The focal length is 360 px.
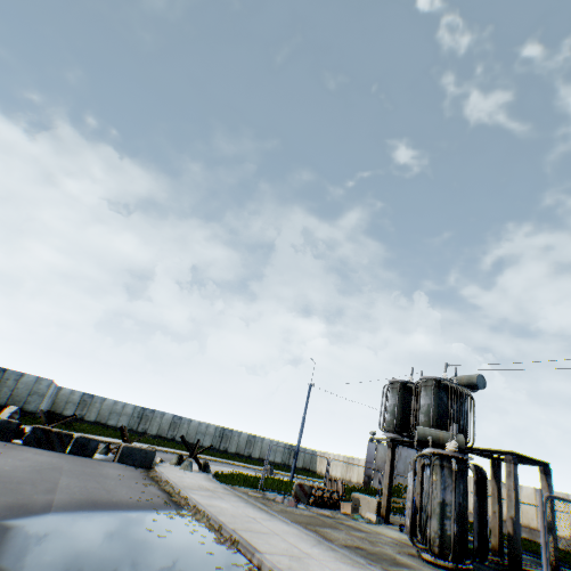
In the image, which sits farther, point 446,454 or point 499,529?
point 499,529

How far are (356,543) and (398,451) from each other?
120 feet

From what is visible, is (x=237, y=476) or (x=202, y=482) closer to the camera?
(x=202, y=482)

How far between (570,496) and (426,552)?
2471 centimetres

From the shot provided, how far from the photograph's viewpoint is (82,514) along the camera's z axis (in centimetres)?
870

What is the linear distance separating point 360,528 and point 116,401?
137 feet

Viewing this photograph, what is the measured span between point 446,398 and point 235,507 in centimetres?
1081

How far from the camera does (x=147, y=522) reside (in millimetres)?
9193

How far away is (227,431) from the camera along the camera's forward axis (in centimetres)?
5291

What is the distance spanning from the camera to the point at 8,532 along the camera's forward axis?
6665 mm

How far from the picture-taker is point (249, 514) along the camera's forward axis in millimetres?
11816

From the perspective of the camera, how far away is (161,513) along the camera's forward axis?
411 inches

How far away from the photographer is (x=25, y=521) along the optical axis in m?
7.43

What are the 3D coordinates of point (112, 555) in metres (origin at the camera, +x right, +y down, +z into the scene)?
(-2.83, 4.52, 6.59)

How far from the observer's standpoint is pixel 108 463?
1843 cm

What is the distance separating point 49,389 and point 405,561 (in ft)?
115

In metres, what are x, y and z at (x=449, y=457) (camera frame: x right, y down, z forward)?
(5.17, 5.39, 11.19)

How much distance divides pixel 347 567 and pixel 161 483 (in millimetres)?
9939

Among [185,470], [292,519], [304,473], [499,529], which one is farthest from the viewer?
[304,473]

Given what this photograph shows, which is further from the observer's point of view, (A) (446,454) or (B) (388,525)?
(B) (388,525)

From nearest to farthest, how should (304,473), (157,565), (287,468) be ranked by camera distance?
(157,565) → (304,473) → (287,468)

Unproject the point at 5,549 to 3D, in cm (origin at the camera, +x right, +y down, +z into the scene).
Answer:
(-406, 389, 594)

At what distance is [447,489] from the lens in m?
10.8
